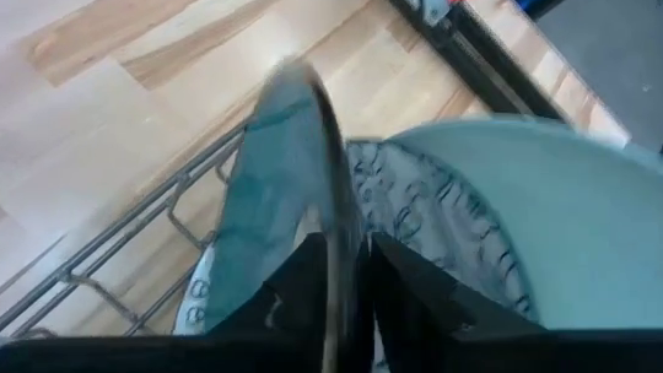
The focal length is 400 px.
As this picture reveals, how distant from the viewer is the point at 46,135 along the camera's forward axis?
272mm

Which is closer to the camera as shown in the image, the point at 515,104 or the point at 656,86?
the point at 515,104

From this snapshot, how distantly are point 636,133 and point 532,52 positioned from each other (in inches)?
89.31

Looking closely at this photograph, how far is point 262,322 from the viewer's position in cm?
6.1

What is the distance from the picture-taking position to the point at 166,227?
291mm

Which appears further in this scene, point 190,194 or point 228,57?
point 228,57

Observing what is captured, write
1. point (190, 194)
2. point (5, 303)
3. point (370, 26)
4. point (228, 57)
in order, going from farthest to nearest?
point (370, 26) > point (228, 57) > point (190, 194) > point (5, 303)

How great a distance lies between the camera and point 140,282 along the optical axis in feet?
0.899

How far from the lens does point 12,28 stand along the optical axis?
28.1 cm

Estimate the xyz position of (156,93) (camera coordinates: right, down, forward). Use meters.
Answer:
(-0.140, -0.074, 0.313)

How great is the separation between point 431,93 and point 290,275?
0.402 metres

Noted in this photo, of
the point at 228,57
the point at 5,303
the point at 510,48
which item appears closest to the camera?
the point at 5,303

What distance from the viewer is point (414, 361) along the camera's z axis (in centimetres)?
7.1

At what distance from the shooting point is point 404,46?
1.461ft

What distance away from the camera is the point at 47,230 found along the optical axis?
259 millimetres

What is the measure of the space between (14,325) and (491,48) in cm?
52.3

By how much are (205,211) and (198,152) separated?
4.8cm

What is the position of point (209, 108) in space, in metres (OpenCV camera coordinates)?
(-0.102, -0.065, 0.329)

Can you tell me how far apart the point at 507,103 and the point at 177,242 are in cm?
39.6

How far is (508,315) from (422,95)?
15.67 inches

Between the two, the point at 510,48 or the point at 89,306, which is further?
the point at 510,48

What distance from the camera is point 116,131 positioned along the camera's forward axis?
0.962ft

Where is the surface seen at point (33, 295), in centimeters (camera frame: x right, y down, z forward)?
(-19.0, 6.9, 24.7)
